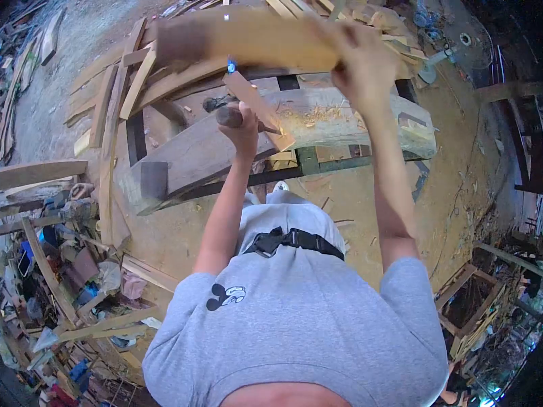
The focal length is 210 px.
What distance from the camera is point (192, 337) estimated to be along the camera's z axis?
0.176m

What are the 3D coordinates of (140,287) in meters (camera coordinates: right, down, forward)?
(-0.924, 0.593, 1.186)

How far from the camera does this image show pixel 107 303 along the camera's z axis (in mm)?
999

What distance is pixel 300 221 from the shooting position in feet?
1.338

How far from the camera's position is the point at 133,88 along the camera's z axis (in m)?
0.484

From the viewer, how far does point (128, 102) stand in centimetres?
49.1

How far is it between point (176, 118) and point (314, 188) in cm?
101.1

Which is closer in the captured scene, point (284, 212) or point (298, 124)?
point (284, 212)

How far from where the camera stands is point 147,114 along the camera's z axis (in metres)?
1.149

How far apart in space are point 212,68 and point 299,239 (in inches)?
22.24

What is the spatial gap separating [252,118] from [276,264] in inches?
9.43

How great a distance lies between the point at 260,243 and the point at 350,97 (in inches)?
10.54

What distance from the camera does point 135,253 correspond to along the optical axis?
3.836ft

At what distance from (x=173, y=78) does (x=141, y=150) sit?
268mm

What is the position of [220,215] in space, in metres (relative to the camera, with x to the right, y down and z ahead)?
(-0.090, 0.021, 0.363)

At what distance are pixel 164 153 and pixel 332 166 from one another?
19.86 inches

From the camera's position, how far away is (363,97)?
198 millimetres

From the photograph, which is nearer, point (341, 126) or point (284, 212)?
point (284, 212)

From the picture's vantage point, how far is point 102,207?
50.9cm

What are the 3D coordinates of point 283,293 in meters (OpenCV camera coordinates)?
(0.015, 0.104, 0.228)
